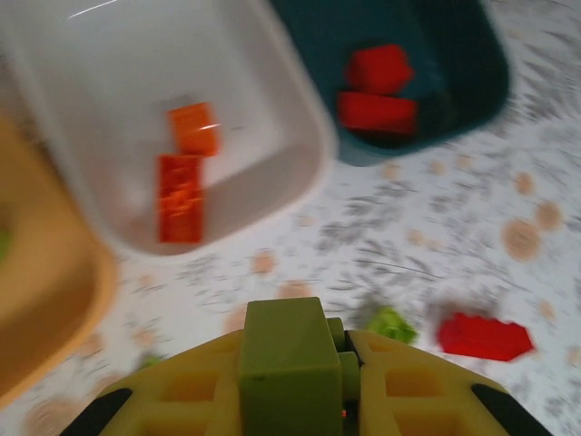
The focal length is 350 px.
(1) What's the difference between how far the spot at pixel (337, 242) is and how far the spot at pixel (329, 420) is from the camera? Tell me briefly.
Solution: The spot at pixel (337, 242) is farther by 231 millimetres.
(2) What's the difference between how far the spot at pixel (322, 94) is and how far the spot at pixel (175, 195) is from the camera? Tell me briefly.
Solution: The spot at pixel (322, 94) is farther by 63 millimetres.
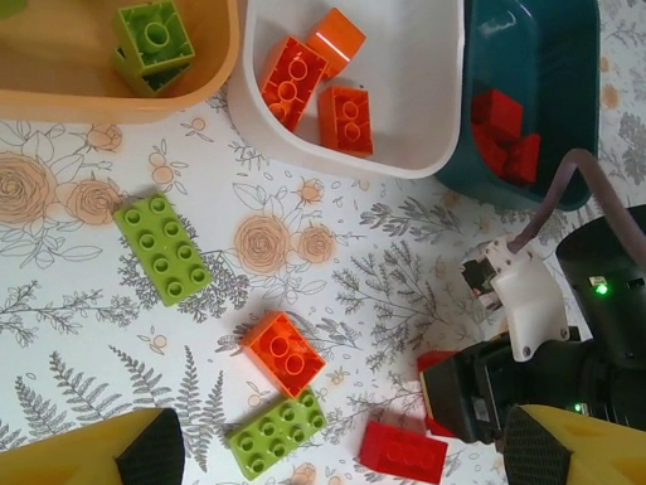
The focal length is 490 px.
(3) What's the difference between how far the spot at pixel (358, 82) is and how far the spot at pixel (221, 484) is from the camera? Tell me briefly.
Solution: The spot at pixel (358, 82) is farther by 83 millimetres.
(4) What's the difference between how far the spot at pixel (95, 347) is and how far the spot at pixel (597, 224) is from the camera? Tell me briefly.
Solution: The spot at pixel (95, 347) is farther by 41 millimetres.
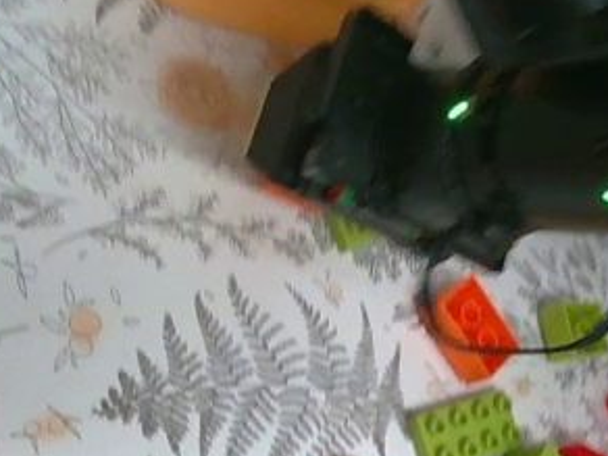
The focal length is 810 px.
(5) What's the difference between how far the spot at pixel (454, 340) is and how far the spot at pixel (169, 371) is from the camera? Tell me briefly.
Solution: The spot at pixel (454, 340) is farther by 60 millimetres.
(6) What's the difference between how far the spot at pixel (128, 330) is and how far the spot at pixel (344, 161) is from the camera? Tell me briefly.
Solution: The spot at pixel (128, 330) is farther by 63 millimetres.
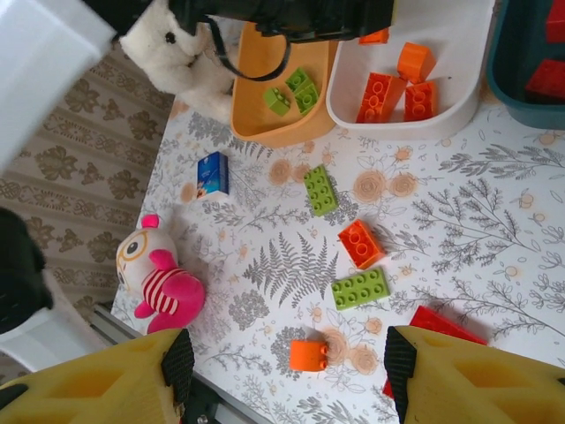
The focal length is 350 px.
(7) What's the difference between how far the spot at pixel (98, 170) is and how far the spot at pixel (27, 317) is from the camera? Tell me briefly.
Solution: The spot at pixel (98, 170) is farther by 451 millimetres.
